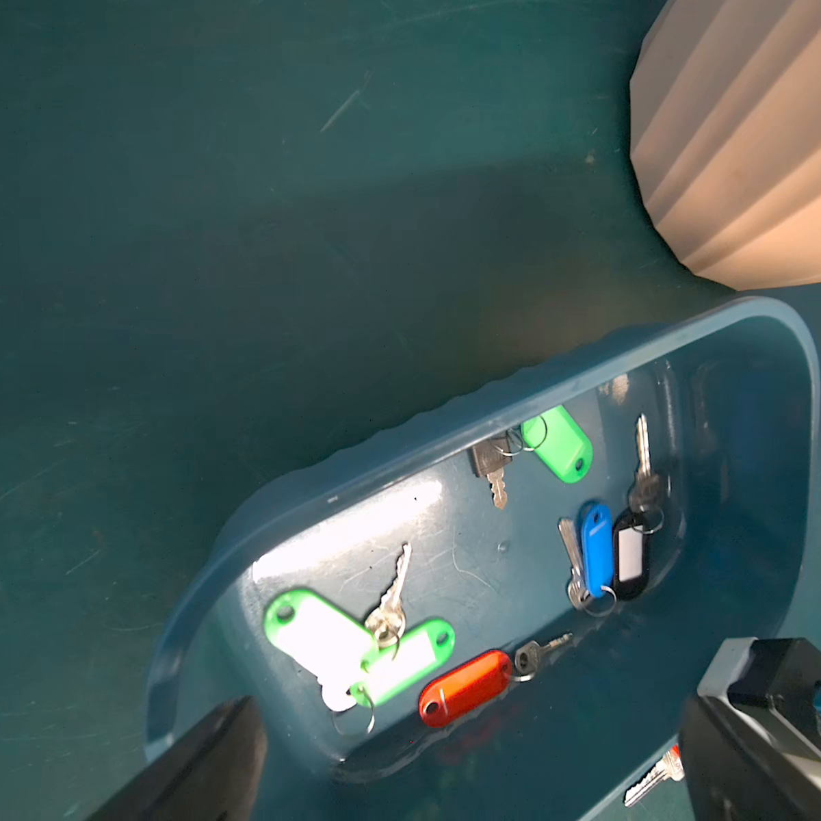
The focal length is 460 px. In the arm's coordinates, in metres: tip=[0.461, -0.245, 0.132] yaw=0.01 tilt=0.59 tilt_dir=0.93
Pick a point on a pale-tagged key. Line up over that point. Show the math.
Pale-tagged key: pixel (385, 622)
Going straight down, the gripper lands at: (372, 558)
Gap right in the picture ≈ 0.005 m
Gap up in the picture ≈ -0.027 m
Picture right, in the arm's axes = (cos(yaw), sin(yaw)) = (cos(0.01), sin(0.01)) = (1.000, 0.010)
Picture up, in the arm's axes = (-sin(yaw), cos(yaw)) = (-0.010, 1.000)
Move = gap right × picture right + gap up × picture up = 0.005 × (1.000, 0.010) + (-0.027) × (-0.010, 1.000) = (0.005, -0.027) m
New position = tip + move = (0.461, -0.245) + (0.005, -0.027) = (0.466, -0.272) m
Length of the move = √(0.005² + (-0.027)²) = 0.027 m
Lined up already (within 0.02 m)? 0.027 ≥ 0.02, so no
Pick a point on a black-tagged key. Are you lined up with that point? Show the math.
Black-tagged key: pixel (631, 540)
Going straight down, the gripper lands at: (372, 558)
Gap right in the picture ≈ 0.138 m
Gap up in the picture ≈ -0.003 m
Picture right, in the arm's axes = (cos(yaw), sin(yaw)) = (cos(0.01), sin(0.01)) = (1.000, 0.010)
Picture up, in the arm's axes = (-sin(yaw), cos(yaw)) = (-0.010, 1.000)
Move = gap right × picture right + gap up × picture up = 0.138 × (1.000, 0.010) + (-0.003) × (-0.010, 1.000) = (0.138, -0.002) m
New position = tip + move = (0.461, -0.245) + (0.138, -0.002) = (0.599, -0.247) m
Length of the move = √(0.138² + (-0.002)²) = 0.138 m
Lined up (within 0.02 m)? 0.138 ≥ 0.02, so no
